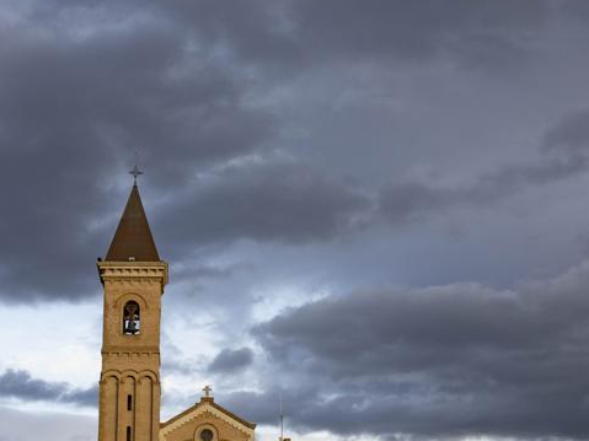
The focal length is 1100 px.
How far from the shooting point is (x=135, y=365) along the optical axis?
70697 mm

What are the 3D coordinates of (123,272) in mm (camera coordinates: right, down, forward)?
(-11381, 3456, 72580)

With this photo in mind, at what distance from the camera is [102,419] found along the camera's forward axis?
6955cm

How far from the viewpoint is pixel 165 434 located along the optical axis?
69448mm

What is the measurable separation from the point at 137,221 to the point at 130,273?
175 inches

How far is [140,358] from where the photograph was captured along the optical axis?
7097cm

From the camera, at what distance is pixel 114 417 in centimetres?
6961

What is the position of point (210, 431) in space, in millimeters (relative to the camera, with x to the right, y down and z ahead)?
(-5353, 13536, 70122)

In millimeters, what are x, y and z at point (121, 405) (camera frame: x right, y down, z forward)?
(-11113, 11928, 69889)

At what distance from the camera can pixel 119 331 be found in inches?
2819

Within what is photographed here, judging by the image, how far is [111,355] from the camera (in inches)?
2790

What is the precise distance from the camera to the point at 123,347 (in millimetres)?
70996

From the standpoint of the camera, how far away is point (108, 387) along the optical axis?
7013 centimetres
